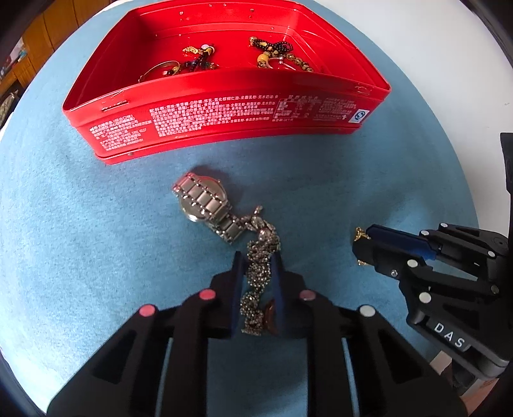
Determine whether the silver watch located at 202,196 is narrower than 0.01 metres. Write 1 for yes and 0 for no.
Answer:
0
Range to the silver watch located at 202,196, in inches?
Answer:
roughly 4.6 inches
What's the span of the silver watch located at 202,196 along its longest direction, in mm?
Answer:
roughly 52 millimetres
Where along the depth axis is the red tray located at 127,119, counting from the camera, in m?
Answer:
roughly 0.088 metres
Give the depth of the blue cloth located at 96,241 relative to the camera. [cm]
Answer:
roughly 10.4 centimetres
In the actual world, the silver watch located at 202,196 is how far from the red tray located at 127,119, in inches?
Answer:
roughly 2.7 inches
